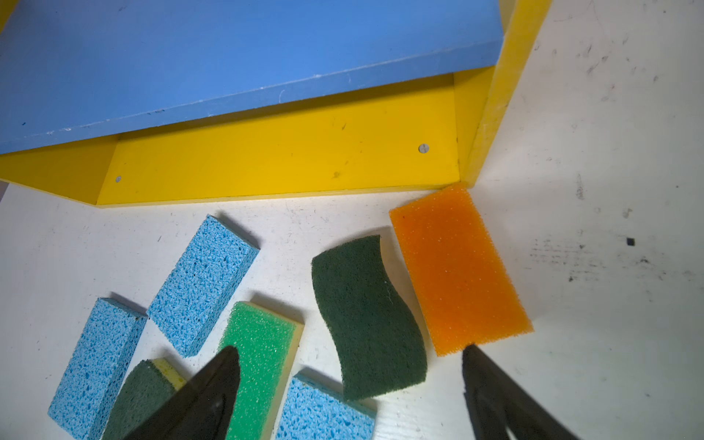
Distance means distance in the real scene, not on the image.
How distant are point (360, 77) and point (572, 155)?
0.673 ft

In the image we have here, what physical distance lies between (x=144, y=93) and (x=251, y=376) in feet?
0.71

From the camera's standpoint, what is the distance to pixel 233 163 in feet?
0.99

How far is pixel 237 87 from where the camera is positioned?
0.444 feet

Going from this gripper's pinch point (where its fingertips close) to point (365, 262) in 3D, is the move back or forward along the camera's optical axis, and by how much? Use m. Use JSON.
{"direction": "forward", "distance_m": 0.116}

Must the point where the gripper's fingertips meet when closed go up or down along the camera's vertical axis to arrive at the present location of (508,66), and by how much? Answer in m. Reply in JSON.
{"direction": "up", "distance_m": 0.111}

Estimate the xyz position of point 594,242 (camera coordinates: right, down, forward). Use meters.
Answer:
(0.187, 0.020, 0.189)

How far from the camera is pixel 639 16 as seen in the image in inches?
8.87

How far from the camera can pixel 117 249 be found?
0.34 meters

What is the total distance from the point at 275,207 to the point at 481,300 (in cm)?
21.9

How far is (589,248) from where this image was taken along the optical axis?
0.19 meters

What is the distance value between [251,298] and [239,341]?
0.137 ft

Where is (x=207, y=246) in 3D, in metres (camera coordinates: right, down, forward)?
(-0.159, 0.032, 0.273)

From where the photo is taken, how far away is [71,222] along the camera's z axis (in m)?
0.38

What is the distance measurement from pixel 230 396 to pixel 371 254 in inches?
5.57

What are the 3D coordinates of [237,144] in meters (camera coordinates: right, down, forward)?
(-0.141, -0.083, 0.308)

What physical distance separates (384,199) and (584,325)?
0.18m

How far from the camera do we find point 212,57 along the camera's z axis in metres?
0.15

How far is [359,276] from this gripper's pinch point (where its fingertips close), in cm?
11.3

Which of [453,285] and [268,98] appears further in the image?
[453,285]

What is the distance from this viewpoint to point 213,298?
0.831 feet

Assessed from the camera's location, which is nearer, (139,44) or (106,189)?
(139,44)

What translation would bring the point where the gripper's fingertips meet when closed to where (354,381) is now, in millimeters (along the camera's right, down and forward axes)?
(4, 67, 92)

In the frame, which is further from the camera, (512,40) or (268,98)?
(268,98)

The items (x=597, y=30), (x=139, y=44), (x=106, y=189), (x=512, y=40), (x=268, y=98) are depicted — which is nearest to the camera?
(x=512, y=40)

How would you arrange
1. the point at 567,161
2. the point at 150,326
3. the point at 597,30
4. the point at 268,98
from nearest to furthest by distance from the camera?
the point at 268,98, the point at 567,161, the point at 597,30, the point at 150,326

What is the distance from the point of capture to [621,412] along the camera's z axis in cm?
16.0
